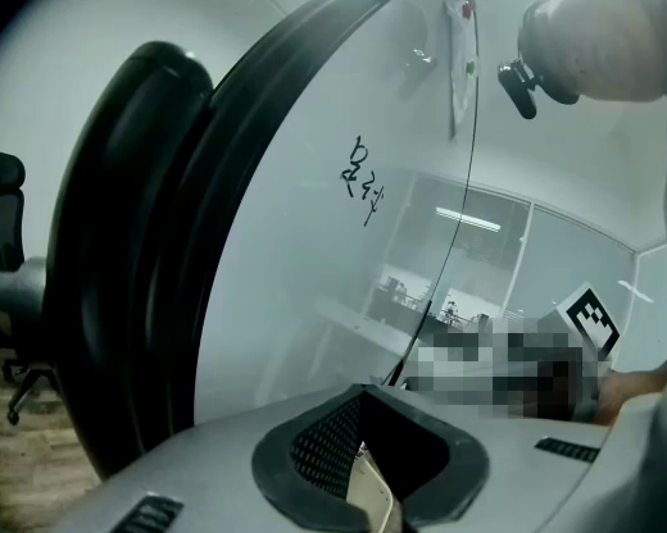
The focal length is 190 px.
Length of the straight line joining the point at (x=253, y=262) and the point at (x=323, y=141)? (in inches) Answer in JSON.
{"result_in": 2.1}
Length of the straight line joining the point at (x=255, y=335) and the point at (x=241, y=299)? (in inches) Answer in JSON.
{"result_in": 0.8}
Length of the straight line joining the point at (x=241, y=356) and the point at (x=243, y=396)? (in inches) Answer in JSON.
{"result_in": 1.0}
